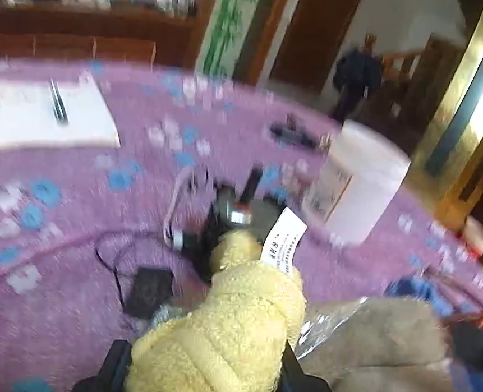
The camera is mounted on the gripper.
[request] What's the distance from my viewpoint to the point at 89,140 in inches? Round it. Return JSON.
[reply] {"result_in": 14}
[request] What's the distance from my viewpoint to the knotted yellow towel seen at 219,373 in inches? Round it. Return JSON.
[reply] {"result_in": 3}
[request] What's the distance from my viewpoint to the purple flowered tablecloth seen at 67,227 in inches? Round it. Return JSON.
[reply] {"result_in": 9}
